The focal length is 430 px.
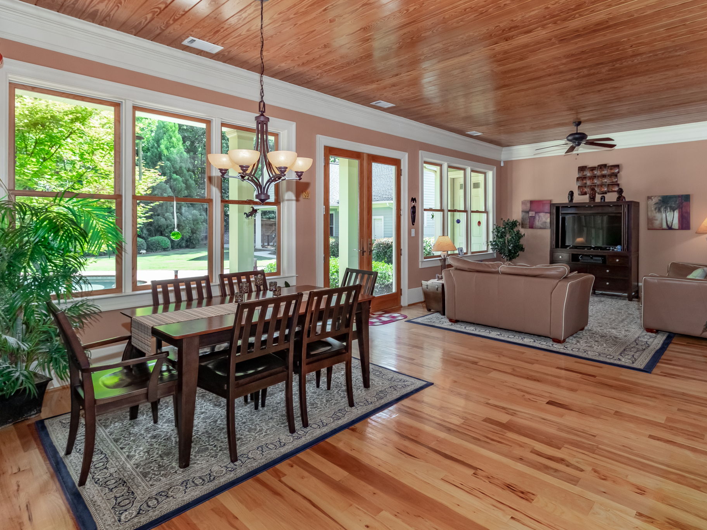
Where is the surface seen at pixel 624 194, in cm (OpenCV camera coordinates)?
(489, -127, 762)

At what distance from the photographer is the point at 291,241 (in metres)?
5.11

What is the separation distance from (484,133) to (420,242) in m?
2.40

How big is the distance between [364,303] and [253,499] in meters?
1.59

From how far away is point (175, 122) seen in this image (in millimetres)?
4192

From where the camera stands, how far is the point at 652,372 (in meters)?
3.73

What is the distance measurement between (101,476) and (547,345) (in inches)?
161

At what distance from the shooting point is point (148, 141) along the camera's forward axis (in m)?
4.00

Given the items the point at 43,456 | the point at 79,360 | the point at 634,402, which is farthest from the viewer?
the point at 634,402

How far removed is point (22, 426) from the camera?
9.39ft

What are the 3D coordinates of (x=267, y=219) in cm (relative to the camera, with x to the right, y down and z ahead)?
(-100, -52, 495)

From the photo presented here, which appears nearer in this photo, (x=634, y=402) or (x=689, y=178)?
(x=634, y=402)

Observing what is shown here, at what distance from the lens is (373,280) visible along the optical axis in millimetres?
3556

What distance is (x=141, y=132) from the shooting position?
3965 mm

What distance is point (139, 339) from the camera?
264cm

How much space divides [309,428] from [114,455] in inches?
44.9

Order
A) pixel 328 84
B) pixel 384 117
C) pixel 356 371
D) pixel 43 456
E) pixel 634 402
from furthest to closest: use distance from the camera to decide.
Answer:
pixel 384 117 > pixel 328 84 > pixel 356 371 > pixel 634 402 > pixel 43 456

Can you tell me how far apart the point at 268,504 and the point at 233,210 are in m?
3.25

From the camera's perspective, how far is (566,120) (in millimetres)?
6631

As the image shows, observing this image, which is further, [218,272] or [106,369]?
[218,272]

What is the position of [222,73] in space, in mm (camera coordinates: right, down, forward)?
(-1341, -1957, 4385)

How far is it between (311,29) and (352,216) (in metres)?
2.75

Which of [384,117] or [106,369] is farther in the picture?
[384,117]
